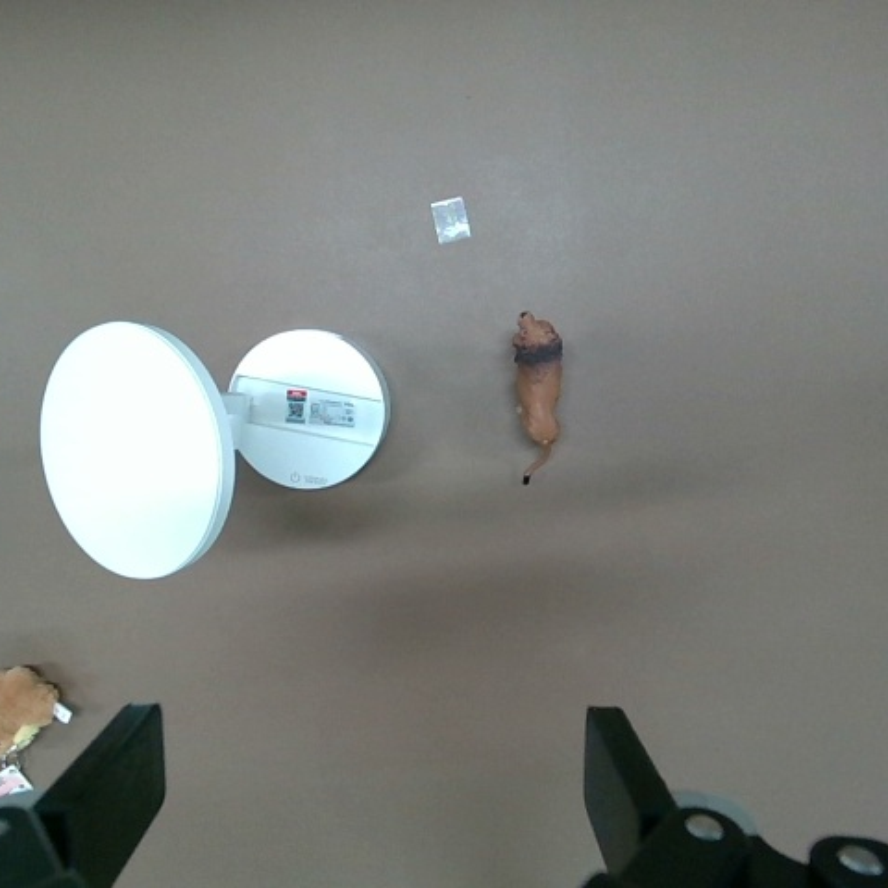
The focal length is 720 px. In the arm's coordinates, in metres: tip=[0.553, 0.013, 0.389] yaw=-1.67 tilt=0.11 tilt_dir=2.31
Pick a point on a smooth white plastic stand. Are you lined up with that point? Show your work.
Smooth white plastic stand: pixel (143, 435)
Where the gripper would land: (448, 443)
Gap right in the picture ≈ -0.125 m
Gap up in the picture ≈ 0.044 m
Picture right, in the arm's axes = (cos(yaw), sin(yaw)) = (cos(-1.67), sin(-1.67)) = (-0.099, -0.995)
Picture up, in the arm's axes = (-sin(yaw), cos(yaw)) = (0.995, -0.099)
Move = gap right · picture right + gap up · picture up = -0.125 · (-0.099, -0.995) + 0.044 · (0.995, -0.099) = (0.056, 0.120) m
Target = tip + move = (0.553, 0.013) + (0.056, 0.120) = (0.609, 0.133) m
Length of the move = √(0.056² + 0.120²) = 0.132 m
Lined up (within 0.02 m)? 0.132 ≥ 0.02, so no
